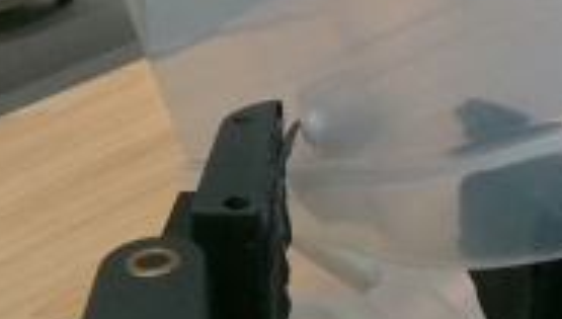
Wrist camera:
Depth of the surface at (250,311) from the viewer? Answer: around 3.2in
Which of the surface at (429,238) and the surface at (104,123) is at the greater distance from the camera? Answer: the surface at (104,123)
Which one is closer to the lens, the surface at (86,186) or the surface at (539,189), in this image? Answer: the surface at (539,189)
